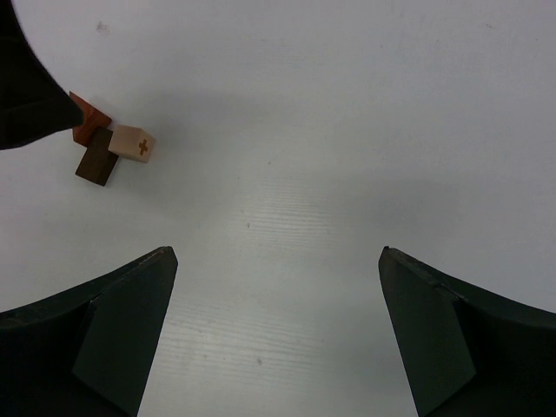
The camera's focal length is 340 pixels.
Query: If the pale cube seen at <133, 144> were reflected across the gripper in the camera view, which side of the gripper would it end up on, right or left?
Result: right
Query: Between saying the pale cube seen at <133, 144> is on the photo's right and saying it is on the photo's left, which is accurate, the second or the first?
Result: the second
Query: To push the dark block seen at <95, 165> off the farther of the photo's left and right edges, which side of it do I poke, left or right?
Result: left
